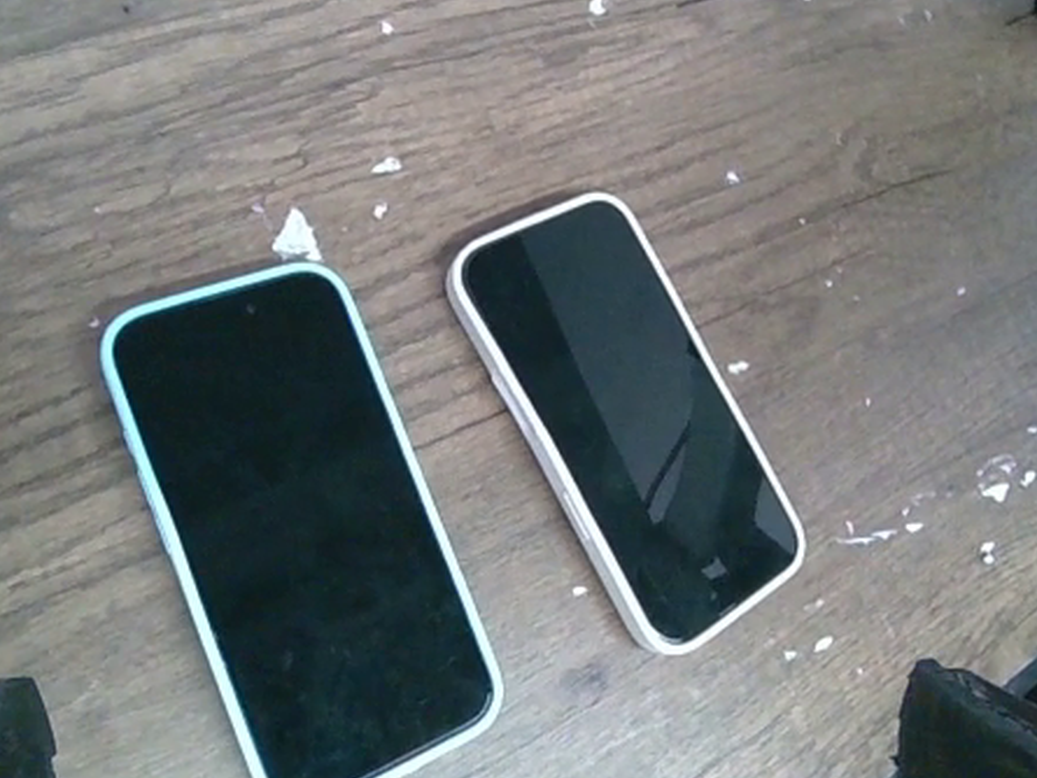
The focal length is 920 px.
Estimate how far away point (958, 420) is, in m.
0.38
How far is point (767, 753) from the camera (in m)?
0.31
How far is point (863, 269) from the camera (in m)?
0.38
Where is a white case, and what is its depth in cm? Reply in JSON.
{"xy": [502, 376], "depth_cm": 29.6}
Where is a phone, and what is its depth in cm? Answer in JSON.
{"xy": [332, 609], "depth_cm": 26.1}
